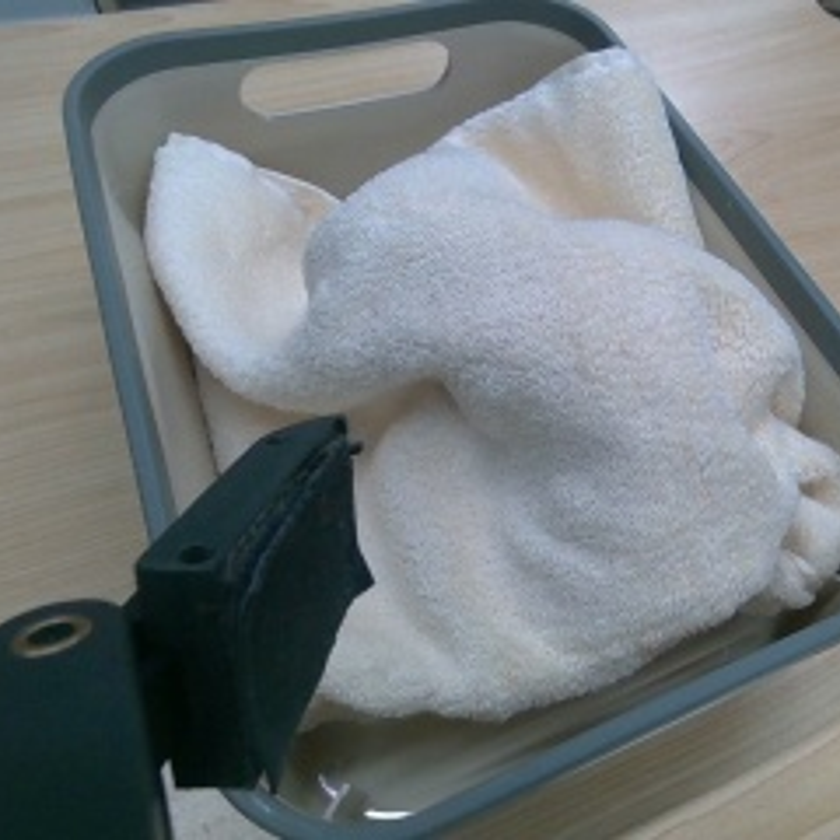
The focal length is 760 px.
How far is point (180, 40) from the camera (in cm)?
26.1
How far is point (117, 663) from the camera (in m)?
0.06
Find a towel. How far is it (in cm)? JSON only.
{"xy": [491, 306], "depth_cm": 18.2}
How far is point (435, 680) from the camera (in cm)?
18.2
